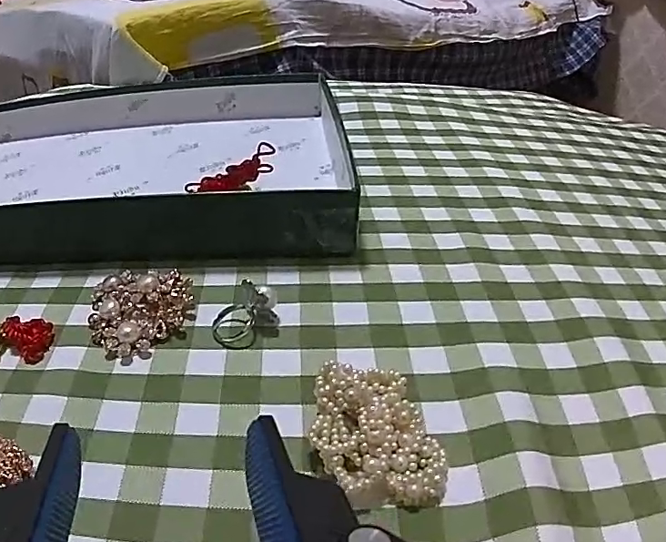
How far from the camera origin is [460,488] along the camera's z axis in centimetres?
16.6

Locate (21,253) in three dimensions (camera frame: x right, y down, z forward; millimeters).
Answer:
(-159, -10, 255)

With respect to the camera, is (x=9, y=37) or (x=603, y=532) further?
(x=9, y=37)

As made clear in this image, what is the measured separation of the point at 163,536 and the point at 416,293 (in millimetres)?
152

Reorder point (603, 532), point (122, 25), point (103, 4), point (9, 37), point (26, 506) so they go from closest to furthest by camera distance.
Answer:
point (26, 506) < point (603, 532) < point (122, 25) < point (103, 4) < point (9, 37)

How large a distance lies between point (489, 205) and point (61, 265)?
0.24 meters

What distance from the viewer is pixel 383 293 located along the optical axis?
0.25 meters

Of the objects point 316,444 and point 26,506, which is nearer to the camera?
point 26,506

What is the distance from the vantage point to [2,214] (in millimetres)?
240

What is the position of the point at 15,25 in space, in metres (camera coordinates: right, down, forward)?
(-0.567, -0.486, 0.866)

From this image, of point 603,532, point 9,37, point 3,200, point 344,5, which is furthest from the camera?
point 9,37

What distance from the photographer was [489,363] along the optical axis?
0.704 ft

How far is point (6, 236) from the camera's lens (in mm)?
247

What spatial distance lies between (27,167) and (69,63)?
43.1 centimetres

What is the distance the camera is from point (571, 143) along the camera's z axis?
0.43 metres

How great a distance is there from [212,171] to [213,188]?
48mm

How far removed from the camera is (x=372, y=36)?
846 millimetres

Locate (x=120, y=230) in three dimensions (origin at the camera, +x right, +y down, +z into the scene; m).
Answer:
(-0.100, -0.020, 0.252)

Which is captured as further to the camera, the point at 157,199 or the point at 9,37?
the point at 9,37

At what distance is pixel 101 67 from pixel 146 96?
0.879 feet

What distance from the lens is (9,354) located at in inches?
8.04

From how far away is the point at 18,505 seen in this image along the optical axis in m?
0.08

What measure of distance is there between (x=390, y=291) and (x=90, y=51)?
1.950ft
